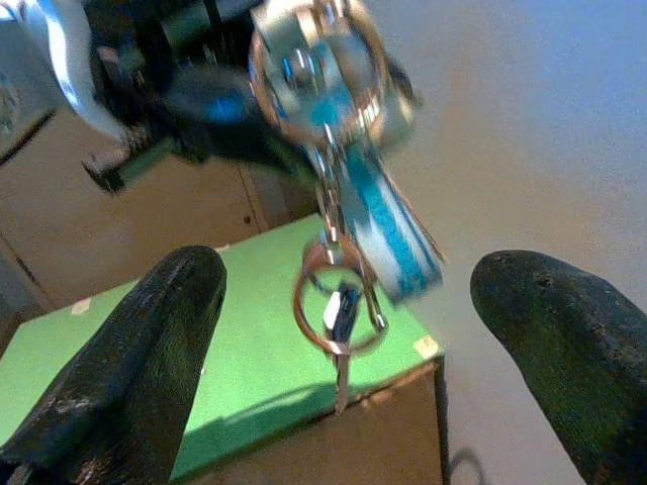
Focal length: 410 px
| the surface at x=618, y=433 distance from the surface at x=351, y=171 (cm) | 6.9 |
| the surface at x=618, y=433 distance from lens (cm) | 6.1 |
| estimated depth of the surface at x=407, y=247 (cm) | 9.9 |
